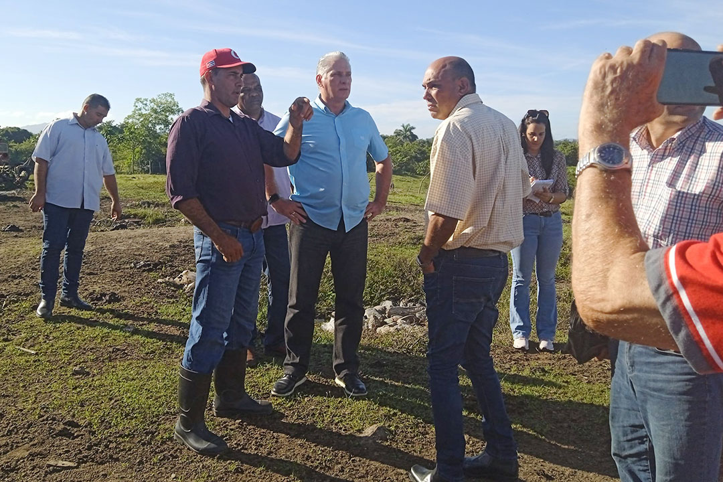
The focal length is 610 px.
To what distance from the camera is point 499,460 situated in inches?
129

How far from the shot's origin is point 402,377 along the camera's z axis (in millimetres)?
4672

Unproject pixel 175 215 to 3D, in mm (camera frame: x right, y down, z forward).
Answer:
(-4080, -566, 13492)

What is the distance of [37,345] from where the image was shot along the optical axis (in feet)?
16.9

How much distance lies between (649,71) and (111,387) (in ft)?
13.5

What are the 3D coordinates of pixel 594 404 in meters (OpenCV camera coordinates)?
(1.63, 1.15, 4.30)

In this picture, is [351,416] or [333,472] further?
[351,416]

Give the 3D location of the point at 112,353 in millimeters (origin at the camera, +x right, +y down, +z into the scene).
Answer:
(-2049, 927, 5047)

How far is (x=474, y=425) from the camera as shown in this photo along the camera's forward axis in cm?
393

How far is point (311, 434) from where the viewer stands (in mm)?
3760

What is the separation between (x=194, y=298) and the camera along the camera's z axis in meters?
3.52

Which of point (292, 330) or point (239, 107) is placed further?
point (239, 107)

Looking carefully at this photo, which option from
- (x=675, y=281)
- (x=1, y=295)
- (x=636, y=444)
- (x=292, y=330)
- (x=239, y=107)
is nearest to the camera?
(x=675, y=281)

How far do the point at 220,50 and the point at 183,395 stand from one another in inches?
80.4

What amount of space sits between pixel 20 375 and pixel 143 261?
3.63 meters

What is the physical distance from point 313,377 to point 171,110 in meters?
73.0

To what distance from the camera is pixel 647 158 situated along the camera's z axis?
2041 millimetres

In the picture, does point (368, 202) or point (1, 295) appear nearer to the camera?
point (368, 202)

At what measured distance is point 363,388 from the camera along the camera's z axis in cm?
430

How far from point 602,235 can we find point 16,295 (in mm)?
6712

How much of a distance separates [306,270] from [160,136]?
70.2 meters

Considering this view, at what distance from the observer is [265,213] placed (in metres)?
3.81

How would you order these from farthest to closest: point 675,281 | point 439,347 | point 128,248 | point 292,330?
point 128,248
point 292,330
point 439,347
point 675,281
